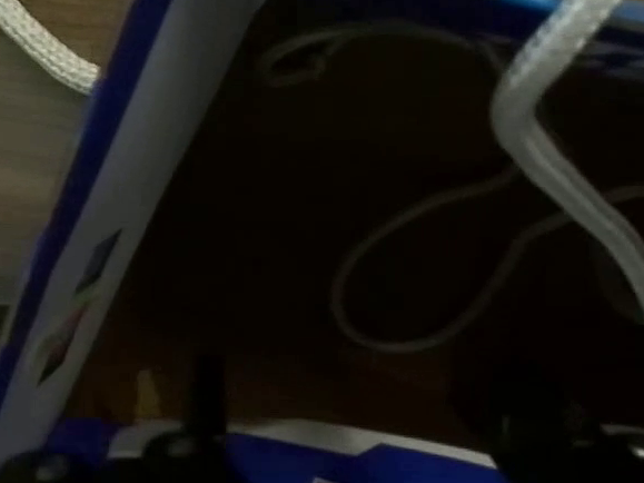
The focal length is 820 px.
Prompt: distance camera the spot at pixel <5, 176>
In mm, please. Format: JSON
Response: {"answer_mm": 378}

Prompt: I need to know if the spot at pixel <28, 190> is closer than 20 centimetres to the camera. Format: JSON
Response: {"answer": false}

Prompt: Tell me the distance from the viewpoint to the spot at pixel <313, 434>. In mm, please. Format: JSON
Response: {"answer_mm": 229}

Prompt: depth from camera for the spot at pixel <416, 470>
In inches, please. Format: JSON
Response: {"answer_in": 8.8}

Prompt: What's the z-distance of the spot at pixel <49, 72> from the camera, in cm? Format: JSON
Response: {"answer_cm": 36.1}

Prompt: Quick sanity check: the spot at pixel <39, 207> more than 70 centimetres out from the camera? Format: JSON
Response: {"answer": false}

